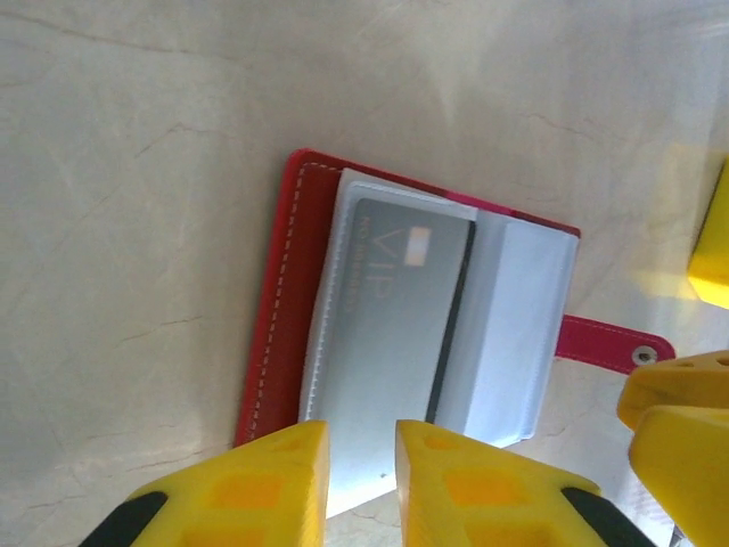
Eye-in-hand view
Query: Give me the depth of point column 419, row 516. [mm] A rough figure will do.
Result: Roughly 62 mm
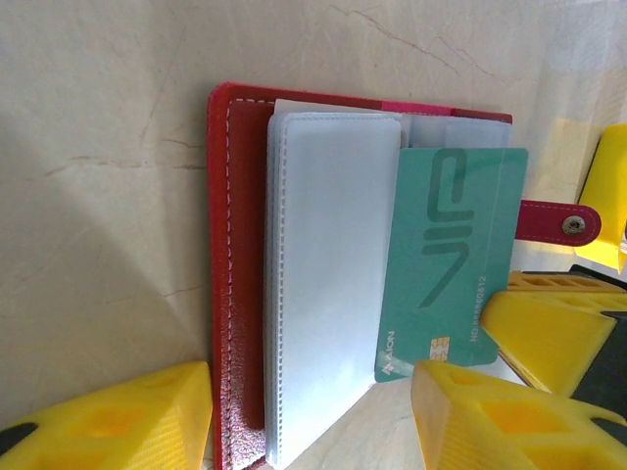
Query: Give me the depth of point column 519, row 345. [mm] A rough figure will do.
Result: Roughly 140 mm
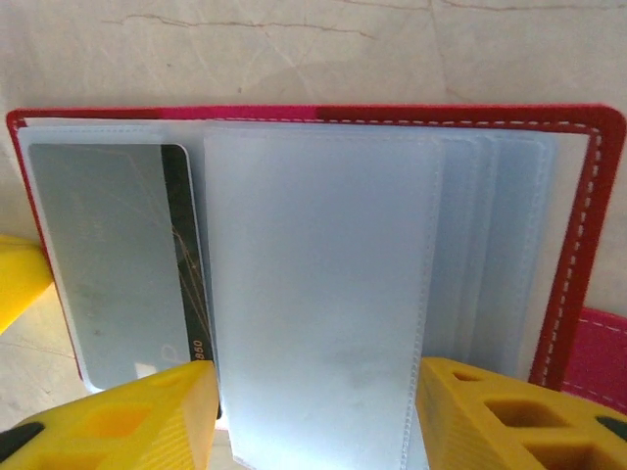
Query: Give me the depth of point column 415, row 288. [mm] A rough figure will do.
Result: Roughly 81 mm
